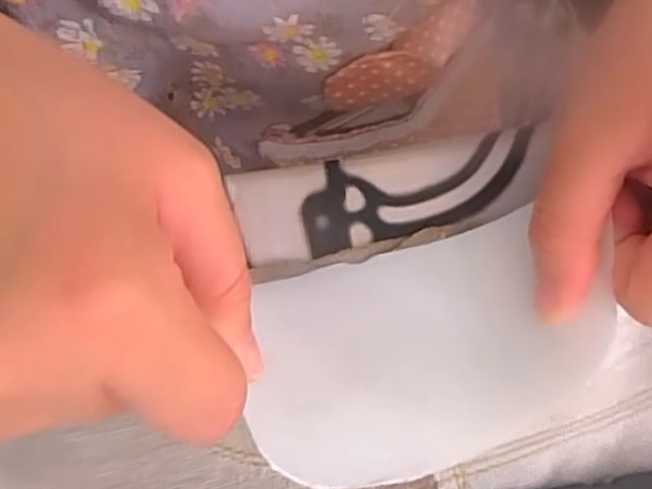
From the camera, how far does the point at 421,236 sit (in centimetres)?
21.9

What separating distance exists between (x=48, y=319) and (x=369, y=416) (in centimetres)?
11.0

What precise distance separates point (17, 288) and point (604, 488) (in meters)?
0.168

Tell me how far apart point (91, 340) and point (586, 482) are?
15.0 cm

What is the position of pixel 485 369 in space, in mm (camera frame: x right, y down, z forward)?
(50, 38, 200)

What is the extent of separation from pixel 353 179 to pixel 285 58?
6.1 cm

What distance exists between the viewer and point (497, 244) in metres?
0.210

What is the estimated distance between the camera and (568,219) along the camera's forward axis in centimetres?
17.6

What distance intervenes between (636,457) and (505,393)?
0.153 ft

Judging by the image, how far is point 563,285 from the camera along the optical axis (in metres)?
0.181

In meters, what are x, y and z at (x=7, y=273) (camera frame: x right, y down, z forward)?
(-0.055, 0.004, 0.122)

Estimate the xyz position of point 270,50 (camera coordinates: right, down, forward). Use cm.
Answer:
(-2.0, -7.6, 24.7)

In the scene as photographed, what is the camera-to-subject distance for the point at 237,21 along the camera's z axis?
0.735ft

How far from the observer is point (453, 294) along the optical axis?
211 mm

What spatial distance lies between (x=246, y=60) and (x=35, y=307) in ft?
0.523

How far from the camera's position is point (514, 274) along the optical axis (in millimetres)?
205

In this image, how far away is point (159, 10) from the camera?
8.78 inches

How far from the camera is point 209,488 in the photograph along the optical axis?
0.686 feet
